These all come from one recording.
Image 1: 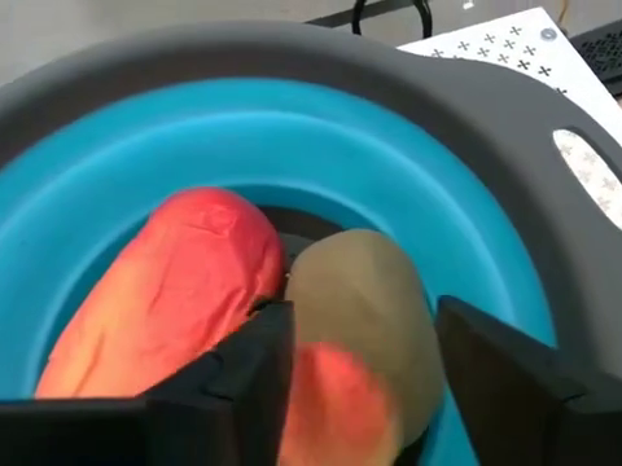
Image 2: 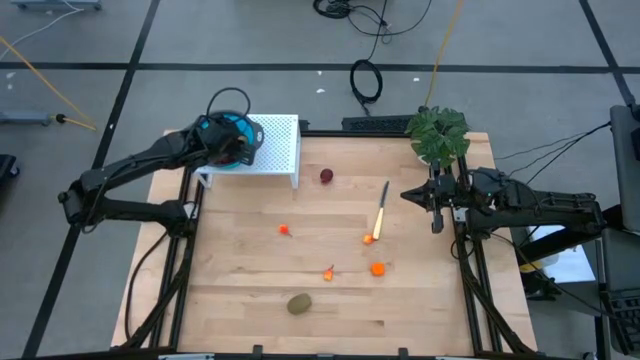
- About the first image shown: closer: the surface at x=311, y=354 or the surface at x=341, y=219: the surface at x=311, y=354
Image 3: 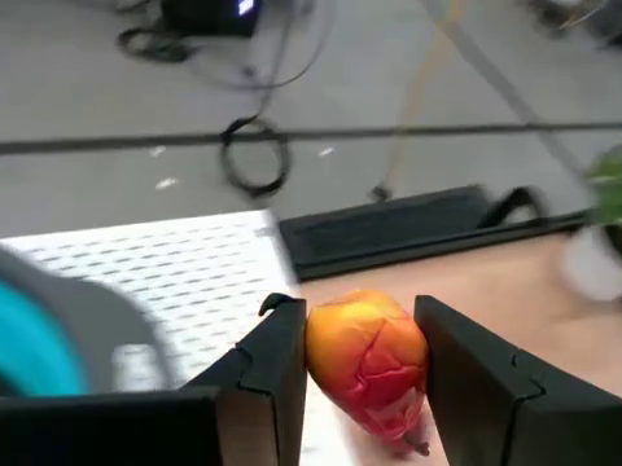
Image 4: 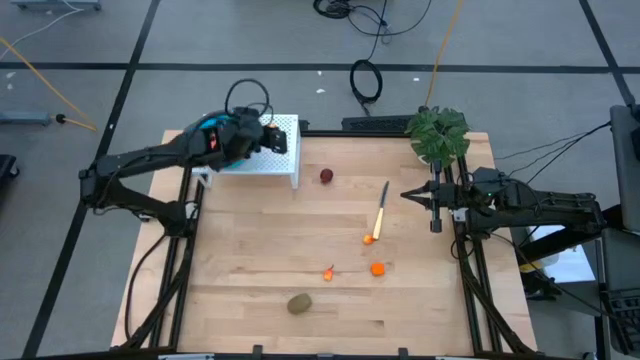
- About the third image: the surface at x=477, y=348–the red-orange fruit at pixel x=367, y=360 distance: 24 millimeters
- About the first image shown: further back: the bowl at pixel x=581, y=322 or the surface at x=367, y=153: the surface at x=367, y=153
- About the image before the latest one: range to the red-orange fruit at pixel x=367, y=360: 89 millimeters
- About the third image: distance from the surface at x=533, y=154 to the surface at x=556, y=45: 1816 millimeters
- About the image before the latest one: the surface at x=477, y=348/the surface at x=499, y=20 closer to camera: the surface at x=477, y=348
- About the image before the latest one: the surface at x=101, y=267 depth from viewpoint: 265 millimeters
